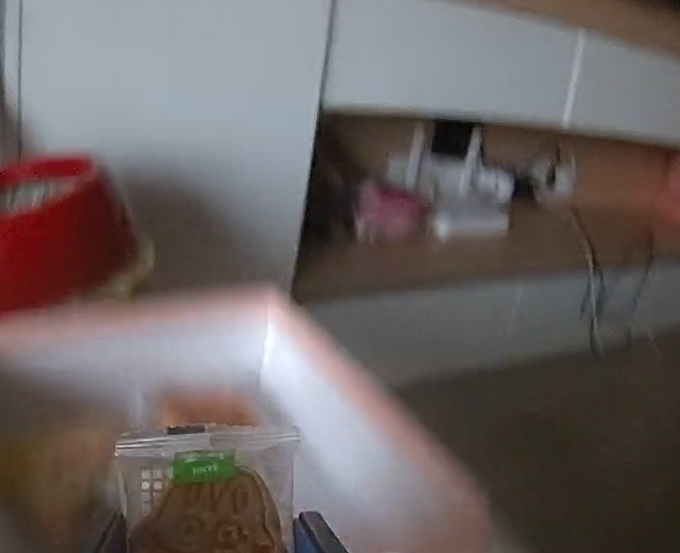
Query: The surface at (428, 348) nearer to the lens than the surface at (520, 172)?
Options: No | Yes
Result: Yes
Query: The surface at (666, 396) nearer to the lens than the surface at (592, 471)?
Options: No | Yes
Result: No
Query: The surface at (628, 296) nearer to the lens than the surface at (85, 72)?
Options: Yes | No
Result: No
Query: Based on this photo, what's the distance between the surface at (666, 396) and the surface at (428, 348)?
Options: 0.71 m | 1.55 m
Result: 0.71 m
Query: What is the distance between the camera and the surface at (540, 210)?
Options: 3.27 m | 1.79 m
Result: 1.79 m
